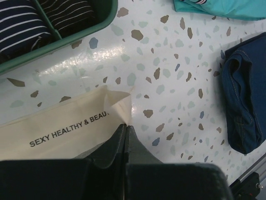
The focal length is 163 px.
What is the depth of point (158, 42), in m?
0.272
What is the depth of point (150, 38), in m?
0.264
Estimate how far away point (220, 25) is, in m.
0.337
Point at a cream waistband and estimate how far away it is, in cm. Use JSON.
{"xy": [63, 125], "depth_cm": 21.4}
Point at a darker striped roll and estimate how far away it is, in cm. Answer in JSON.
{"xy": [71, 12], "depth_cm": 15.9}
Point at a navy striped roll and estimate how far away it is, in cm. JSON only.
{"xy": [18, 25], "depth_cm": 13.5}
